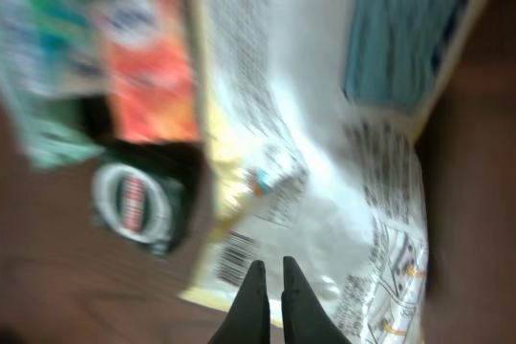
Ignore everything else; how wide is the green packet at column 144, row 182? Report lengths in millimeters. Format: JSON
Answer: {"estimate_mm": 66}
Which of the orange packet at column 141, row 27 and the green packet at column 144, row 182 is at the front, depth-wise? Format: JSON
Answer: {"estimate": "orange packet"}
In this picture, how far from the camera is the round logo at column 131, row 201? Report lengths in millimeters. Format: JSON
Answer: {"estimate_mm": 200}
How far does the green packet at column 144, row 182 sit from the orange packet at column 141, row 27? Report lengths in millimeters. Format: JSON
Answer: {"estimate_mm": 88}
